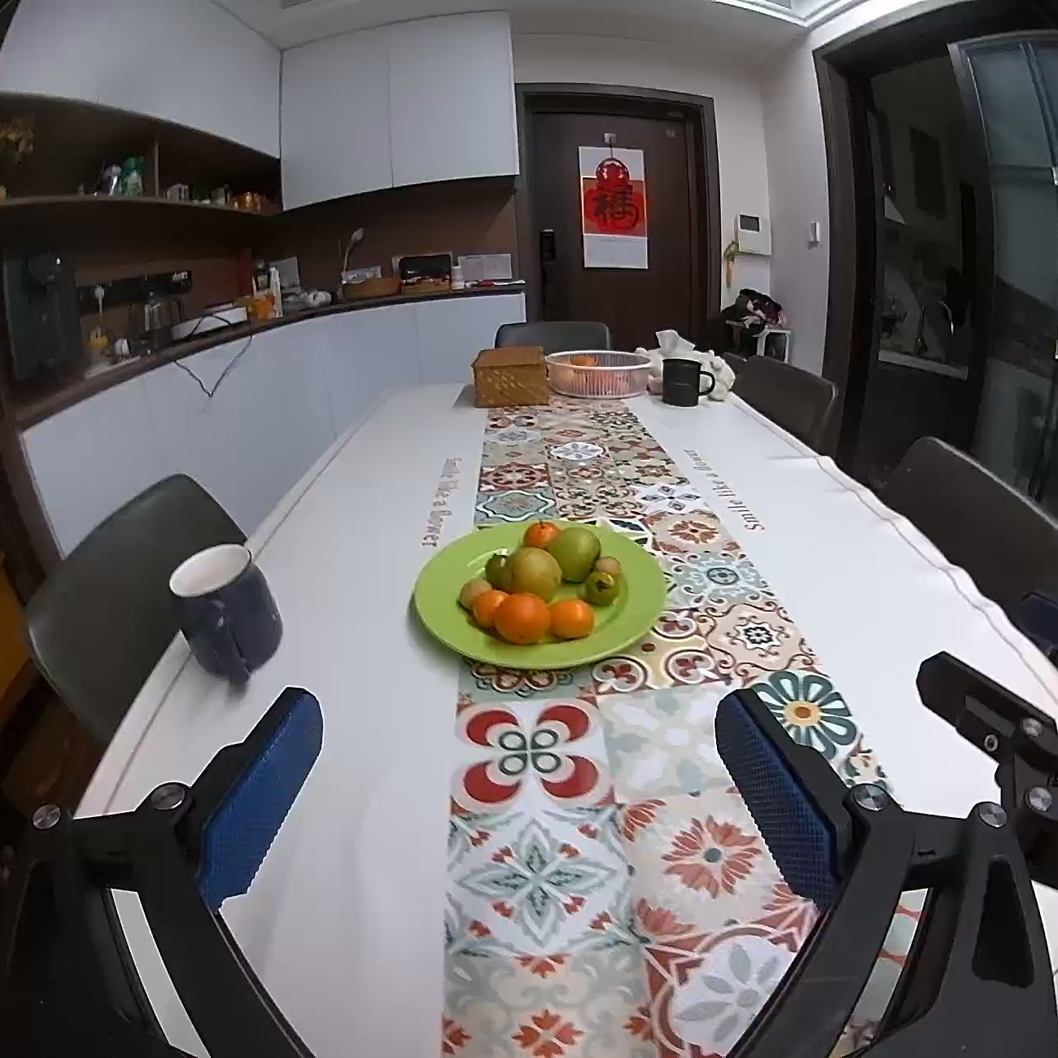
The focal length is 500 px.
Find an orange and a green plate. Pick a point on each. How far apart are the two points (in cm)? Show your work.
Orange: pixel (522, 618), depth ≈ 36.9 cm
Green plate: pixel (621, 622), depth ≈ 39.4 cm
Offset in the image plane ≈ 8.0 cm
Depth offset = 39.4 - 36.9 = 2.5 cm
Total distance = sqrt(offset in the image plane^2 + depth offset^2) = sqrt(8.0^2 + 2.5^2) = 8.4 cm
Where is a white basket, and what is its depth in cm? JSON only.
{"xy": [612, 376], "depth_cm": 105.1}
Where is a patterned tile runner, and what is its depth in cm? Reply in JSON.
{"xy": [621, 905], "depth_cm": 21.2}
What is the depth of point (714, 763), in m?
0.286
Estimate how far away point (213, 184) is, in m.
1.423
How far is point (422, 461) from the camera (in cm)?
78.2
